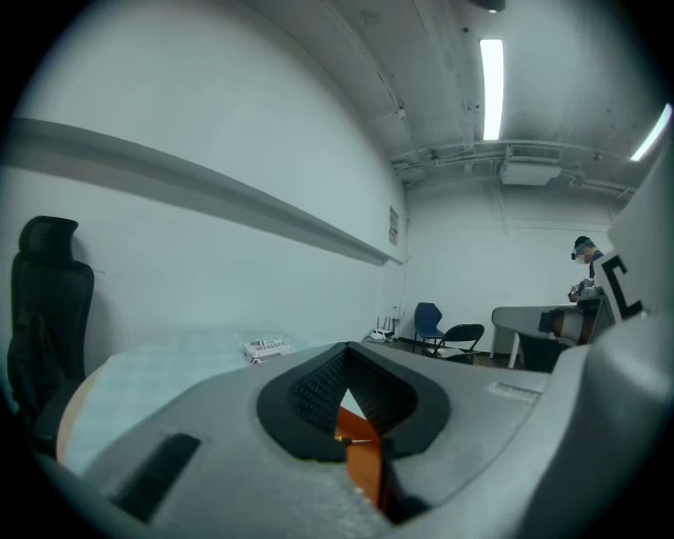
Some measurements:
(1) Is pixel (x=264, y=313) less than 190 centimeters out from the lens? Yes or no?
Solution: yes
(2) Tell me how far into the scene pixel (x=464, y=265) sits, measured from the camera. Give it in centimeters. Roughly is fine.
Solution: approximately 218 centimeters
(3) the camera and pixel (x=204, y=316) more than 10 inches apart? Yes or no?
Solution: yes
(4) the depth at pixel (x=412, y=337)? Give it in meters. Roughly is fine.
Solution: approximately 2.51 meters
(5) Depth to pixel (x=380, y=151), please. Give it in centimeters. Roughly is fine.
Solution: approximately 190 centimeters
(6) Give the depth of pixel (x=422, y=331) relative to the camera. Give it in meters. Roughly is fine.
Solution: approximately 1.99 meters
